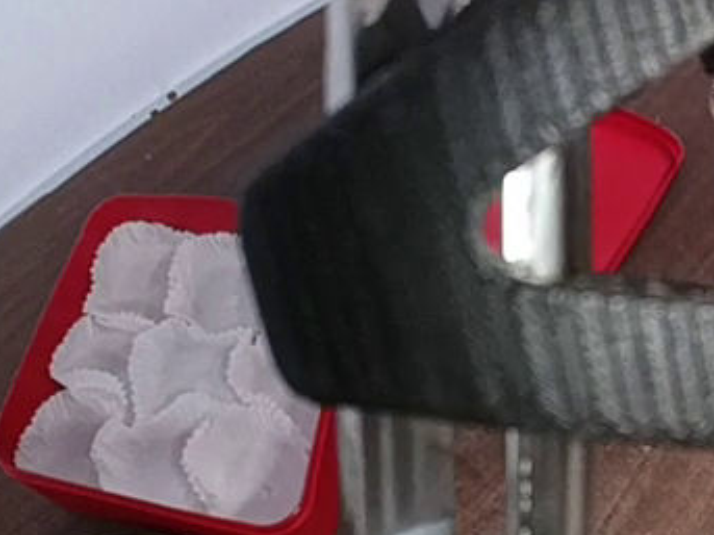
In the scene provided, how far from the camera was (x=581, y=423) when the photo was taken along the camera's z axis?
0.141 feet

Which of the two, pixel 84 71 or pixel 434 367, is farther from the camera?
pixel 84 71

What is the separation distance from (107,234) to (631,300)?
43.4 cm

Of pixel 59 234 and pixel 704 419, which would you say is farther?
pixel 59 234

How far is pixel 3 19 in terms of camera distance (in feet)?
1.51

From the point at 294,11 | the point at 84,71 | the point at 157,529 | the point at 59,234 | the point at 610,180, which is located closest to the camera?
the point at 157,529

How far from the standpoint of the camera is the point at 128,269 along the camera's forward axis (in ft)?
1.42

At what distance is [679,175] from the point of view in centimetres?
45.0

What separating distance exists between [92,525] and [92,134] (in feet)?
1.10

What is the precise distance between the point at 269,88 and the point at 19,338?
274 mm

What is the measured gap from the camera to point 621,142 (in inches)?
18.64

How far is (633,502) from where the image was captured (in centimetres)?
32.8

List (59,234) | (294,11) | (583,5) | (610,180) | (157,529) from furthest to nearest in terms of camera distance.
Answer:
(294,11)
(59,234)
(610,180)
(157,529)
(583,5)

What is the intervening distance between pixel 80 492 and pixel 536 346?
0.34 meters

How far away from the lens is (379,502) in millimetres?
63

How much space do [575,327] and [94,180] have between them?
1.775 feet

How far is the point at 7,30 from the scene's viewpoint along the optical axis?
46.7 cm

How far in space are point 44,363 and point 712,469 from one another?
381mm

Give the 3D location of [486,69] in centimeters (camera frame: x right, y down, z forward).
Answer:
(0.8, -1.2, 4.2)

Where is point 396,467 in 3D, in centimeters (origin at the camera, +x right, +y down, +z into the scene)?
(0.3, 1.9, 6.4)

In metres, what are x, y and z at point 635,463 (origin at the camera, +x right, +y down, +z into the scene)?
(0.146, 0.104, 0.340)

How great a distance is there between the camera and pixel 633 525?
1.056ft
